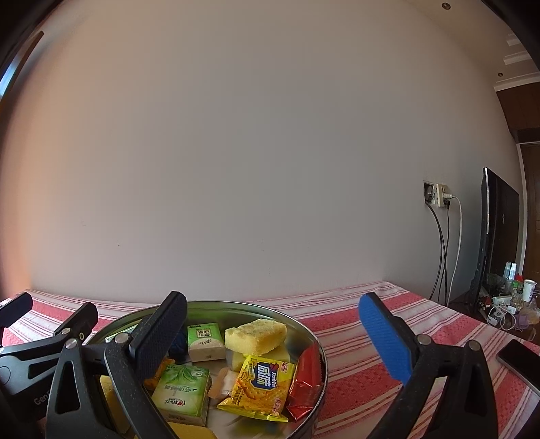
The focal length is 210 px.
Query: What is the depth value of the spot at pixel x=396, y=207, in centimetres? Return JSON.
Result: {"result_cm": 65.5}
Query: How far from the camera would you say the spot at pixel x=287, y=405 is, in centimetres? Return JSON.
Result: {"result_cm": 14.8}
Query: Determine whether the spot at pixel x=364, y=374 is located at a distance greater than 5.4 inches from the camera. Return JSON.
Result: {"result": true}
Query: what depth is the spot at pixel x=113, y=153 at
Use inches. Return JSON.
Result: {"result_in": 17.8}
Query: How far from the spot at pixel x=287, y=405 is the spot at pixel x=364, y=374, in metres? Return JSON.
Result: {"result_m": 0.140}
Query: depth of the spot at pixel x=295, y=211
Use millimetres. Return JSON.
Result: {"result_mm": 568}
